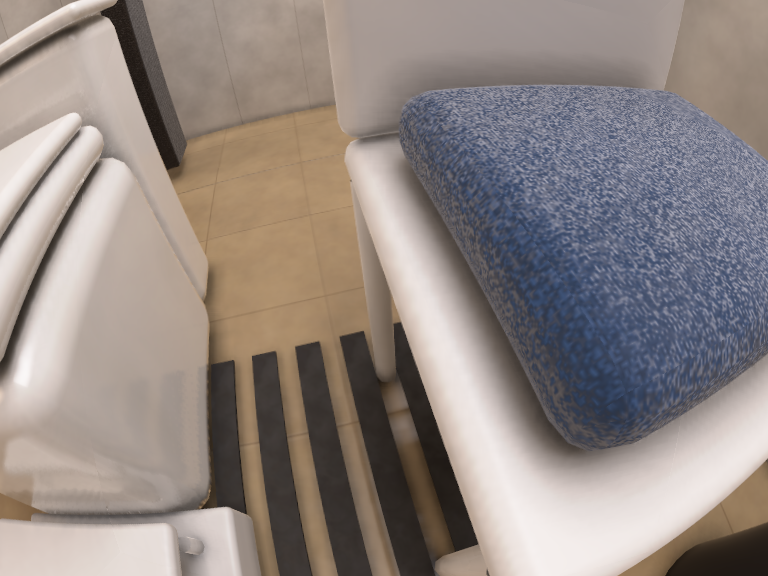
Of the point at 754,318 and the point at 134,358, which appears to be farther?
the point at 134,358

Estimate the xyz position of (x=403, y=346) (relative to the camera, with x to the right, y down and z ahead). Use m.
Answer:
(0.037, 0.111, 0.737)

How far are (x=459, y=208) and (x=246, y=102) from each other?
1.544 metres

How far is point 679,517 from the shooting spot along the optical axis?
13.4cm

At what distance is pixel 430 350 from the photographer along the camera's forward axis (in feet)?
0.711

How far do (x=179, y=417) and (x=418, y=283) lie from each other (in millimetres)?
457

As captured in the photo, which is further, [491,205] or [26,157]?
[26,157]

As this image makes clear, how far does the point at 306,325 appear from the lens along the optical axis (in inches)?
31.33

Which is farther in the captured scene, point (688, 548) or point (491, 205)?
point (688, 548)

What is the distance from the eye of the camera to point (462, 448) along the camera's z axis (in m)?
0.180

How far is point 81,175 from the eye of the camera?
380mm

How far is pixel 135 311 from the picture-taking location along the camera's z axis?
0.449 metres

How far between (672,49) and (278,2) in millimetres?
1364

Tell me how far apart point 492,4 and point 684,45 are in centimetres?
60.4

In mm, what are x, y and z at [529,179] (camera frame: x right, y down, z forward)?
(78, -58, 195)

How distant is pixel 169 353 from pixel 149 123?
3.095 ft

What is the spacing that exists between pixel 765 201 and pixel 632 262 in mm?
180

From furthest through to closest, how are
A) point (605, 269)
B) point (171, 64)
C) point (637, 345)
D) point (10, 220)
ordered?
point (171, 64) → point (10, 220) → point (605, 269) → point (637, 345)

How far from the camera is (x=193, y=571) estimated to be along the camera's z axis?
0.397 metres

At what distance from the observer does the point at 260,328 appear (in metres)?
0.796

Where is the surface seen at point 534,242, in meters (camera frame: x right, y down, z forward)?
(0.069, -0.021, 0.168)

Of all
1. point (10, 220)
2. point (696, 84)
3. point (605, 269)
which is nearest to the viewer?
point (605, 269)

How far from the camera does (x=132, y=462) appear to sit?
36.1 cm
